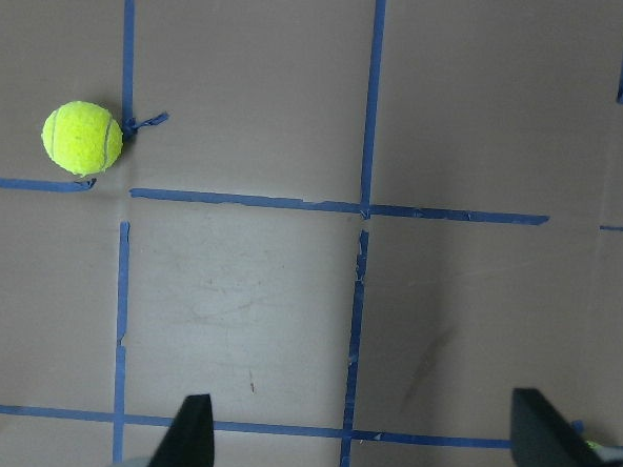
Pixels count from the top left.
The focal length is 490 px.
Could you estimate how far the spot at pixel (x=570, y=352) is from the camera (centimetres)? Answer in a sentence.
The camera is 50.4 cm from the spot at pixel (x=570, y=352).
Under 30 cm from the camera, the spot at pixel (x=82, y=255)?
No
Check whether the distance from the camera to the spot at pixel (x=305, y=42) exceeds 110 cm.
No
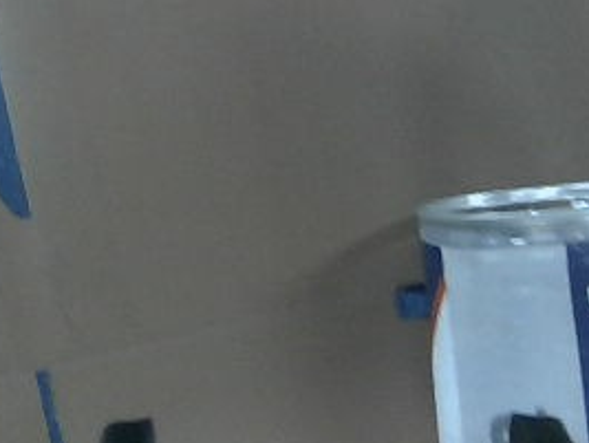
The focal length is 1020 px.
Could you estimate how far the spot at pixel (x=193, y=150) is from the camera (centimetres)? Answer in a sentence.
The camera is 35.1 cm from the spot at pixel (x=193, y=150).
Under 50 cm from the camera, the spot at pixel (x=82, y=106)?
Yes
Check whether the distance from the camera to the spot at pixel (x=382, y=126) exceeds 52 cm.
No
